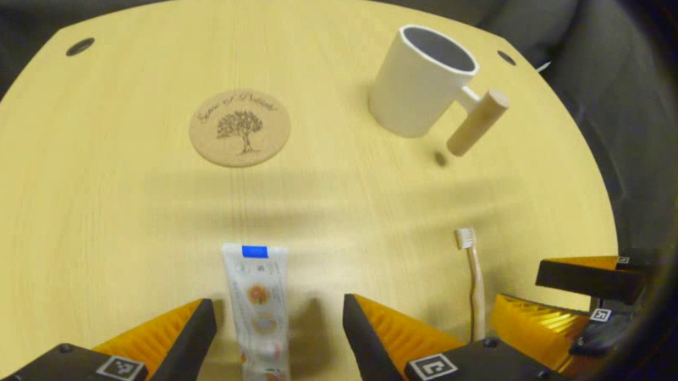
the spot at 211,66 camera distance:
0.279 meters
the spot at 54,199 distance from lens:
0.154 meters
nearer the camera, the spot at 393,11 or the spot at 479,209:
the spot at 479,209
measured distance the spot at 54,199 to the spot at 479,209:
0.444 meters
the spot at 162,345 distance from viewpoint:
0.078 meters
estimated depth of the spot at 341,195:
0.235 meters
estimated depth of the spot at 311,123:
0.266 meters
